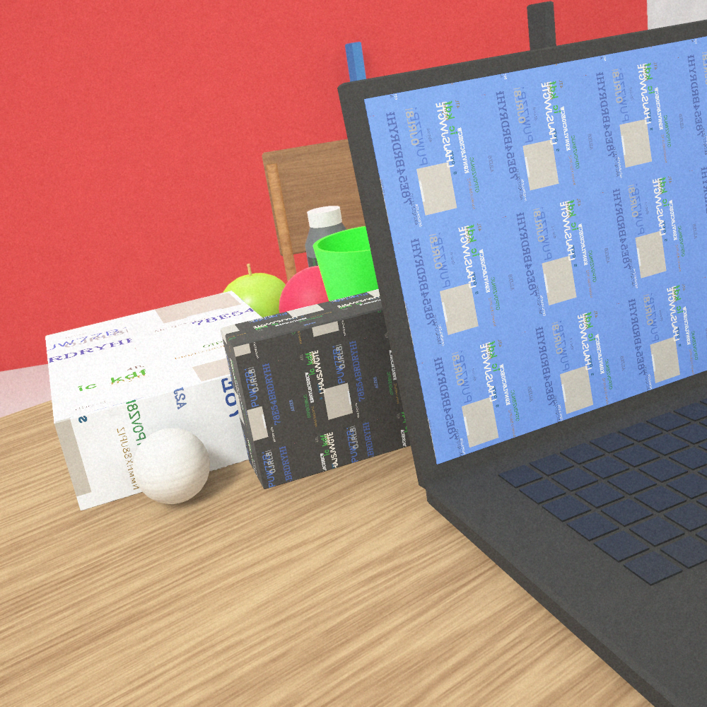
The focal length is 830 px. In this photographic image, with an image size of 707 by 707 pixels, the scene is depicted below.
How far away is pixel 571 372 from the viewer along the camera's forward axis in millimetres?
451

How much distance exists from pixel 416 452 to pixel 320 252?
6.94 inches

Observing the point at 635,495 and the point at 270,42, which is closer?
the point at 635,495

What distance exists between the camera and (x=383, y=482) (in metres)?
0.46

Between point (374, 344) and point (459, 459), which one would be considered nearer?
point (459, 459)

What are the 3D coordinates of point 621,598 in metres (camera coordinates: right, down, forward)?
(0.104, 0.095, 0.322)

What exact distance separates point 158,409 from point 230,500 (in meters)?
0.07

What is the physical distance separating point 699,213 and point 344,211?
1.74 metres

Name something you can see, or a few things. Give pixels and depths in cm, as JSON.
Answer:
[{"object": "box", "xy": [143, 391], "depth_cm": 48.8}]

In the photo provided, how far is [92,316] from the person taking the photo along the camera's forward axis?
11.562 feet

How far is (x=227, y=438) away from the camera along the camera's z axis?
50.3 cm

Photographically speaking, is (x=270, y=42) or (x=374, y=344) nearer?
(x=374, y=344)

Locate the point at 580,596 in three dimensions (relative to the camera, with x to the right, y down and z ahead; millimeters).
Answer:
(90, 96, 327)

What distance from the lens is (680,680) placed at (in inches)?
10.97

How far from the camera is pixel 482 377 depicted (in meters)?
0.43

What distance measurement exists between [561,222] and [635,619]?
0.21m

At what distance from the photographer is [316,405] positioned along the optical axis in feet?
1.54

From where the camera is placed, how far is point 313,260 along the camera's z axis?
0.75 m
